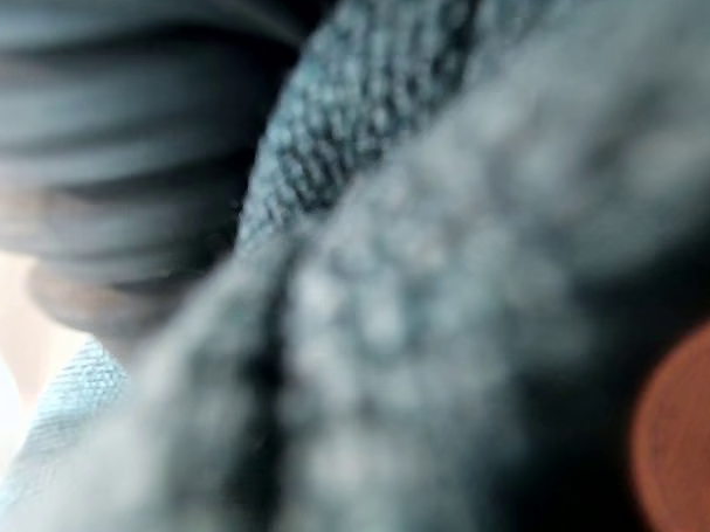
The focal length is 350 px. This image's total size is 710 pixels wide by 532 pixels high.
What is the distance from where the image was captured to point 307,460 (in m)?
0.065

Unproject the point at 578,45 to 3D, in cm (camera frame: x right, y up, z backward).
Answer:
(5.2, 5.2, -8.5)

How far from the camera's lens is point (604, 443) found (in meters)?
0.059

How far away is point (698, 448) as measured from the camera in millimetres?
72

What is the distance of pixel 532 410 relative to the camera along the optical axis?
6.3 centimetres

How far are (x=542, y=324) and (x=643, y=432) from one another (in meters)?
0.029

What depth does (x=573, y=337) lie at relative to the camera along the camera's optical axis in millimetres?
66

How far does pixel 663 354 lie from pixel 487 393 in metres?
0.031

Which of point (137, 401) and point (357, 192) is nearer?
point (137, 401)

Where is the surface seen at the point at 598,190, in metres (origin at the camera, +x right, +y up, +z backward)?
(0.047, 0.015, -0.069)

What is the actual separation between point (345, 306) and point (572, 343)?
0.145 ft

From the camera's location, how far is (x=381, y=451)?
0.204 feet

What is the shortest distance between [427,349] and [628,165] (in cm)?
5.1

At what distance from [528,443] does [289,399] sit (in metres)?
0.044

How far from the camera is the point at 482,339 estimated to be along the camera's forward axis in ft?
0.228

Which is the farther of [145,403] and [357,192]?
[357,192]

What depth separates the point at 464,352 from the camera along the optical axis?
0.227ft

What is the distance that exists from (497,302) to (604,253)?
0.021 m

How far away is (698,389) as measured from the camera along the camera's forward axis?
7.0 cm

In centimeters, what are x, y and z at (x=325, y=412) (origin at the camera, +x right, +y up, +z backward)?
(-0.6, -2.9, -6.8)
